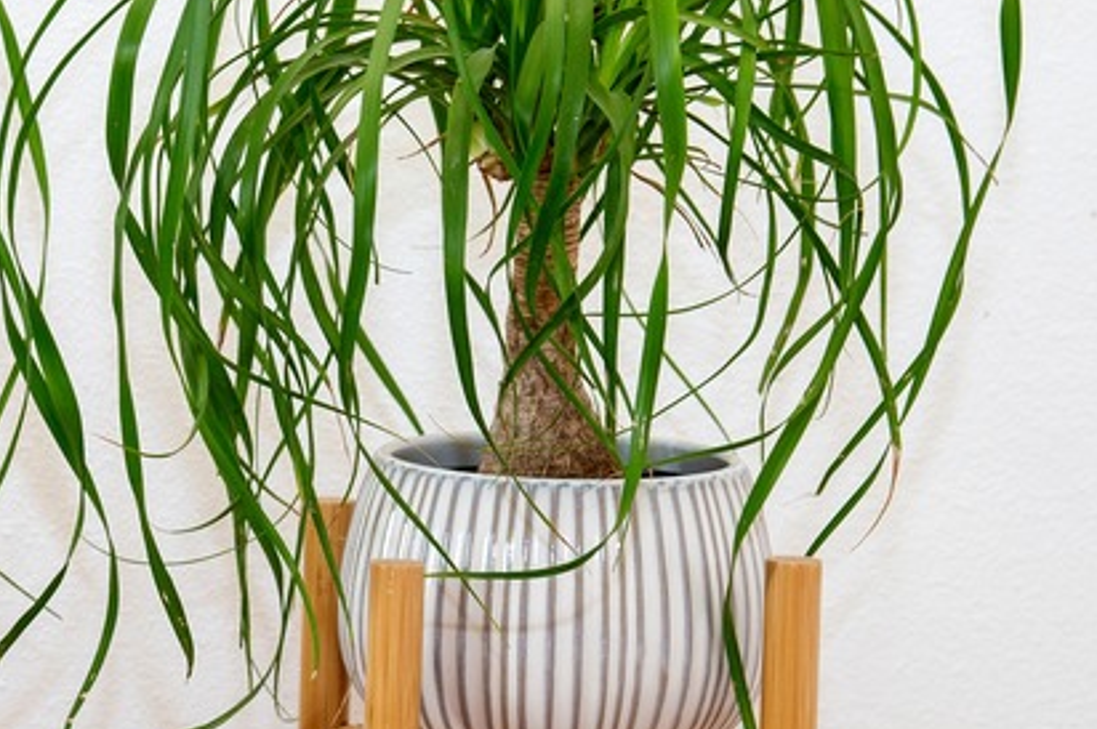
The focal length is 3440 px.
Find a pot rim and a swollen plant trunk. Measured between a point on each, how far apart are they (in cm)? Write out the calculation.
Pot rim: at (469, 448), depth ≈ 182.3 cm
Swollen plant trunk: at (544, 379), depth ≈ 175.1 cm
Difference across the image ≈ 5.0 cm
Depth difference = 182.3 - 175.1 = 7.2 cm
Straight-line distance = √(difference across the image² + depth difference²) = √(5.0² + 7.2²) = 8.8 cm
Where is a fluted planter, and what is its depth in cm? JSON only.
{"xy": [576, 623], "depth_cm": 167.7}
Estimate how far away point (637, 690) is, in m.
1.68
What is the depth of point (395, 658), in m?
1.66
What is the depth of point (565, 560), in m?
1.68
